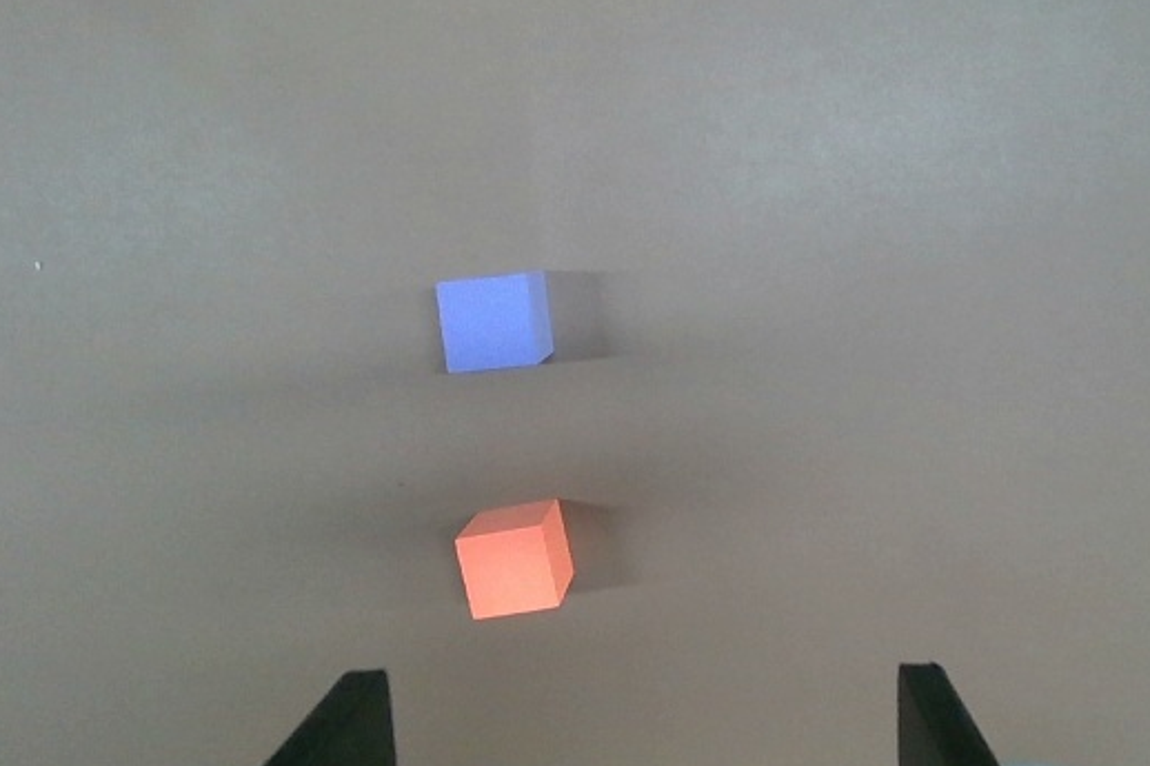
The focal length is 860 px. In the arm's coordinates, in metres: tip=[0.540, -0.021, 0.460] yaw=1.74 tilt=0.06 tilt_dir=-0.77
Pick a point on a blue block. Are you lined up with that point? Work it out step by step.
Blue block: at (491, 314)
Where the gripper would land: (713, 351)
Gap right in the image ≈ -0.142 m
Gap up in the image ≈ 0.034 m
Image right, in the arm's axes = (cos(yaw), sin(yaw)) = (cos(1.74), sin(1.74)) = (-0.168, 0.986)
Image up, in the arm's axes = (-sin(yaw), cos(yaw)) = (-0.986, -0.168)
Move = gap right * image right + gap up * image up = -0.142 * (-0.168, 0.986) + 0.034 * (-0.986, -0.168) = (-0.010, -0.146) m
Goal = tip + move = (0.540, -0.021) + (-0.010, -0.146) = (0.530, -0.167) m
Distance to move = sqrt((-0.010)^2 + (-0.146)^2) = 0.146 m
Lined up (within 0.02 m)? 0.146 >= 0.02, so no
